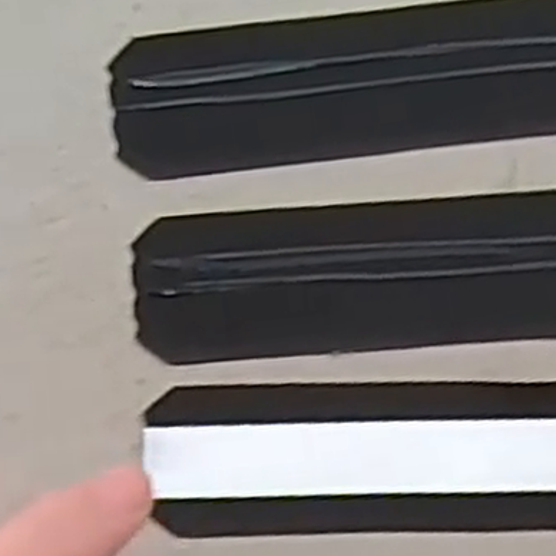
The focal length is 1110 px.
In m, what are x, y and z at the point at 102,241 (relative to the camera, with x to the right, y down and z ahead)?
(-0.039, -0.008, 0.243)

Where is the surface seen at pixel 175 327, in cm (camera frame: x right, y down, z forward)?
(-2.3, 1.1, 24.5)

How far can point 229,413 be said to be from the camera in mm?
246

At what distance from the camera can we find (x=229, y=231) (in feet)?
0.805

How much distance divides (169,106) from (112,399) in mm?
65

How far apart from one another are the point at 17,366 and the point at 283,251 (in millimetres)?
63

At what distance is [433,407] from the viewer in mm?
245

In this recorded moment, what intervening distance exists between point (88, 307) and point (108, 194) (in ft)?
0.082

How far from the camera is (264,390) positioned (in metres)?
0.246

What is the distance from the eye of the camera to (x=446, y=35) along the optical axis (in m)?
0.247

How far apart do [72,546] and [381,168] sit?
106 millimetres

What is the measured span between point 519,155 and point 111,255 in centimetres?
9.3

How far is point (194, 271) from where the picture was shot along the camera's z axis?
24.5 cm

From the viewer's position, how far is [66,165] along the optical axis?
24.3 centimetres

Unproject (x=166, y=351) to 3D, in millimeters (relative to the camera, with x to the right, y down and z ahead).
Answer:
(-24, 16, 245)

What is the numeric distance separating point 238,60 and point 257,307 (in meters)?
0.055

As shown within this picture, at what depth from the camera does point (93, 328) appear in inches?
9.53

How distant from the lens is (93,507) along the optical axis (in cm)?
19.9
